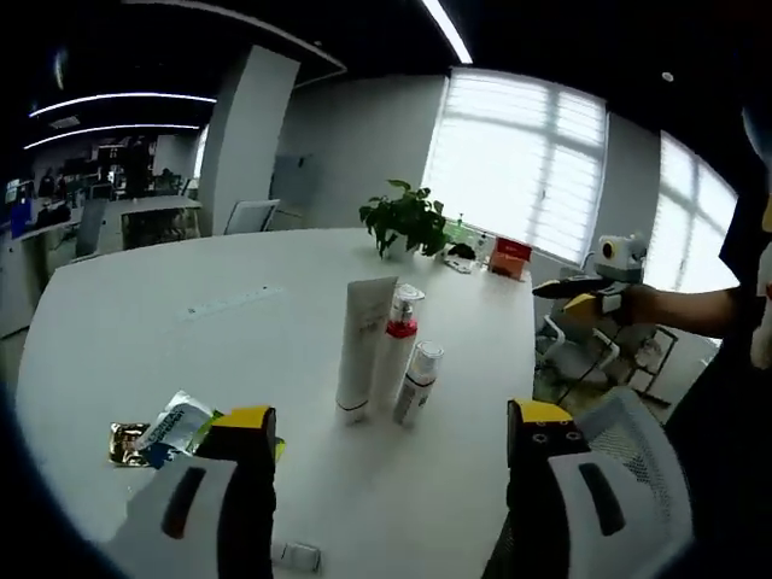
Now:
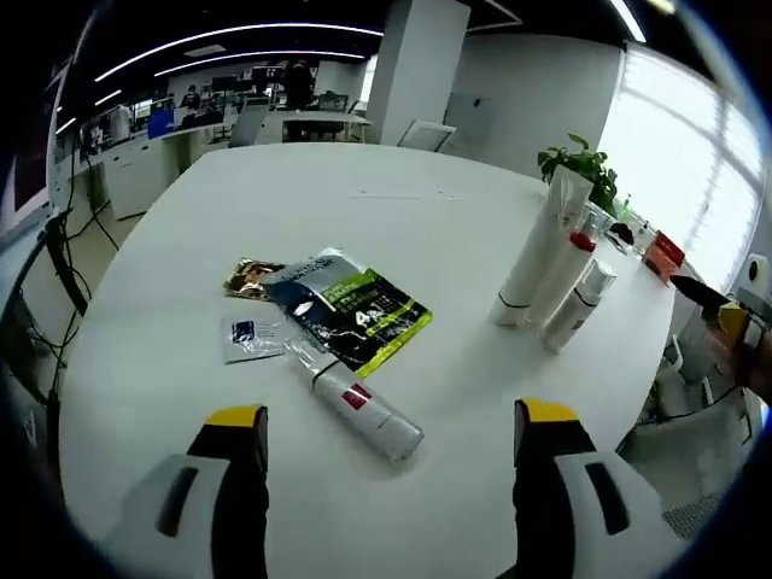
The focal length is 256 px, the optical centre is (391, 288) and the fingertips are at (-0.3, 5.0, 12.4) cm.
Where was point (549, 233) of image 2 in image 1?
[360, 344]
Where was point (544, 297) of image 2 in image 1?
[382, 385]
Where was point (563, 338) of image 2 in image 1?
[413, 415]
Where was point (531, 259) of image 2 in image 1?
[352, 365]
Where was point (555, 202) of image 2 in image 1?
[357, 316]
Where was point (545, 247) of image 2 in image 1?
[362, 354]
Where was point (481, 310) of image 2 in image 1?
[327, 416]
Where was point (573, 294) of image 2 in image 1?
[407, 380]
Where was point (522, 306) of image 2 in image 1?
[361, 405]
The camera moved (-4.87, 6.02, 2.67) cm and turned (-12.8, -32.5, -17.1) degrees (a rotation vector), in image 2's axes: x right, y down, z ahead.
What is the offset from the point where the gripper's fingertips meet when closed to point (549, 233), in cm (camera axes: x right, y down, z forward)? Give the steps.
Match in image 1: (360, 344)
Lens distortion: too large to triangulate
Depth ≈ 19.9 cm
Right of the camera ≈ 14.5 cm
Down from the camera ≈ -5.1 cm
From the fingertips = (right, down, depth) − fingertips = (14.5, -5.1, 19.9) − (-0.3, 5.0, 12.4) = (14.8, -10.1, 7.5) cm
Between the fingers? no
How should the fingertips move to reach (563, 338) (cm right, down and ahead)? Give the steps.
Match in image 1: (413, 415)
Lens distortion: significant, but it mostly cancels in the depth
With the camera's turn undone = (413, 415) rotated by (12.8, 32.5, 17.1) degrees = (535, 390)
Parallax in y = 390 − 338 = 52 px
Pixels from centre = 390 − 288 = 102 px
Depth = (focal length × move down − pixels from centre × move ahead) ÷ parallax = (256 × 6.02 − 102 × 2.67) ÷ 52 = (1541.12 − 272.34) ÷ 52 = 1268.78 ÷ 52 = 24.4 cm
Right of the camera ≈ 20.0 cm
Down from the camera ≈ 5.8 cm
From the fingertips = (right, down, depth) − fingertips = (20.0, 5.8, 24.4) − (-0.3, 5.0, 12.4) = (20.3, 0.8, 12.0) cm
Between the fingers? no
